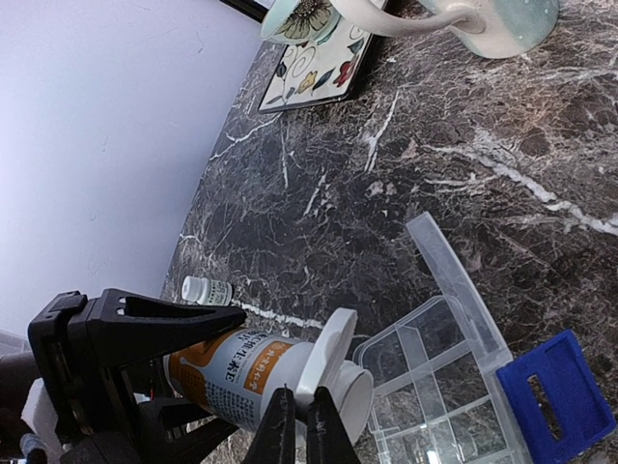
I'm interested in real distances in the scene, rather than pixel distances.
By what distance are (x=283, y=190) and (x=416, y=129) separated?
0.518 feet

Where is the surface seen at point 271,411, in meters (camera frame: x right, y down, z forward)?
(-0.007, 0.046, 0.077)

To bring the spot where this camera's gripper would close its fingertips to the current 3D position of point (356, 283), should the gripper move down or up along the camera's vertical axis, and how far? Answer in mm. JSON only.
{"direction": "up", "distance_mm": 19}

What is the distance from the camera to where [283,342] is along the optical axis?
0.140m

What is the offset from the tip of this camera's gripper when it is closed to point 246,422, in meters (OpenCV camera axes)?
(-0.023, 0.029, 0.031)

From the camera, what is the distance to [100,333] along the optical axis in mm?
112

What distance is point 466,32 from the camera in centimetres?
14.6

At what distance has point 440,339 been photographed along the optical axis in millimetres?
147

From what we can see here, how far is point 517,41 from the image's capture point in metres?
0.138

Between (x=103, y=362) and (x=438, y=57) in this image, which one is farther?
(x=438, y=57)

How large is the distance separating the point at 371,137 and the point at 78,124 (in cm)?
59.5

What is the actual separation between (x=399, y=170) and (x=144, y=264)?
607 mm

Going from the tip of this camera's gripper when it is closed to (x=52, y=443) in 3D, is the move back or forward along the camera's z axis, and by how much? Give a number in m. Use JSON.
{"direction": "back", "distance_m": 0.017}

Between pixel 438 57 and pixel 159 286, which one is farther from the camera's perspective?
pixel 159 286

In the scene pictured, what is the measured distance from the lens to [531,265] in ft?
0.396

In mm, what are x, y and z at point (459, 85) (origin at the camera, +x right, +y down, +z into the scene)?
(103, -95, 183)

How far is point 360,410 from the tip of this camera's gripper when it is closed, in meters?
0.042

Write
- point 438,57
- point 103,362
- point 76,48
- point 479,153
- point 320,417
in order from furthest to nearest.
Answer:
point 76,48, point 438,57, point 479,153, point 103,362, point 320,417

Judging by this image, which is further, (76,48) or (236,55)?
(236,55)

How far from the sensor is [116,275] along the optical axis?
626mm

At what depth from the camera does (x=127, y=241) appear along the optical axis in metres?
0.628

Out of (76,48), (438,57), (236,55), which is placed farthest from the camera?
(236,55)

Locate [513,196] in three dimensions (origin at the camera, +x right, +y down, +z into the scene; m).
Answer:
(0.103, -0.017, 0.137)

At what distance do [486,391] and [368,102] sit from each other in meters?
0.228

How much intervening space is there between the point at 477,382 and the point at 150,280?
26.60 inches

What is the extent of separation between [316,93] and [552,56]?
0.221 meters

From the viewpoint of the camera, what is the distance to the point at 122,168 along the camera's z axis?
1.965ft
